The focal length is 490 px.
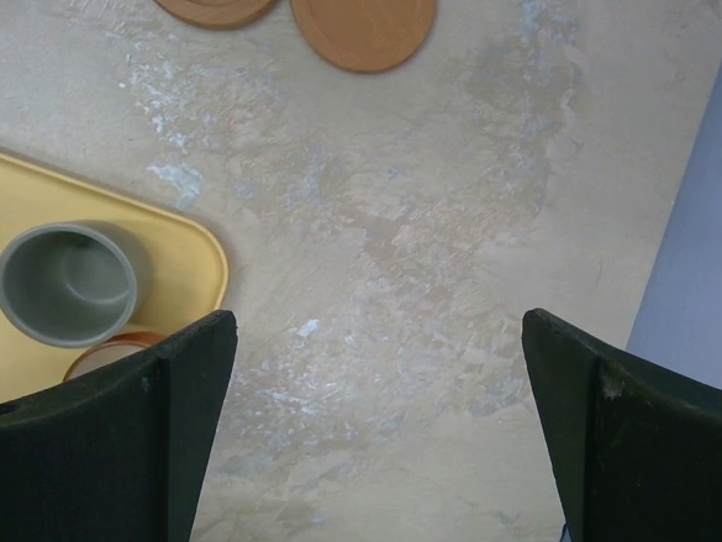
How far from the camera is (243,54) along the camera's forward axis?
294 millimetres

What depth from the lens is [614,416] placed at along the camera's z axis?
90mm

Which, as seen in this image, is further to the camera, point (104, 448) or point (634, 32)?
point (634, 32)

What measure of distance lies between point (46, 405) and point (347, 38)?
0.27 metres

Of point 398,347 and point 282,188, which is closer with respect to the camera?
point 282,188

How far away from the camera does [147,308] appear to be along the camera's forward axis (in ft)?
1.02

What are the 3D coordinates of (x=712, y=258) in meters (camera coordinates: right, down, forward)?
(0.265, -0.009, 0.349)

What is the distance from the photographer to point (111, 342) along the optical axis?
262 mm

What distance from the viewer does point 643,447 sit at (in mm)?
79

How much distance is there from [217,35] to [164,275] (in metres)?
0.15

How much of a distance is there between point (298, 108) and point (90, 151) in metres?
0.13

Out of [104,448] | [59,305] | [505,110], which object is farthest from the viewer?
[505,110]

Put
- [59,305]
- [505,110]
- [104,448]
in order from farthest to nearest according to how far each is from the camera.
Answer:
1. [505,110]
2. [59,305]
3. [104,448]

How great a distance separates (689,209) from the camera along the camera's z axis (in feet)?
1.18

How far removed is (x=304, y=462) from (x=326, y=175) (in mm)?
204

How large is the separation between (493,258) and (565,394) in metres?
0.24

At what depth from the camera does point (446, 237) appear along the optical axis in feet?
1.10

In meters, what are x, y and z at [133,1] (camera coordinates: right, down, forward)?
(-0.131, -0.155, 0.280)

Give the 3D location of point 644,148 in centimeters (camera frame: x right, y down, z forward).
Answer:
(20.8, -9.0, 34.3)

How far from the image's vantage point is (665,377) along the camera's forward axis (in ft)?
0.29

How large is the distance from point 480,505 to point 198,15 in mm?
399

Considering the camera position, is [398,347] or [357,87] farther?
[398,347]

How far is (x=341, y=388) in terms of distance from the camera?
1.134ft
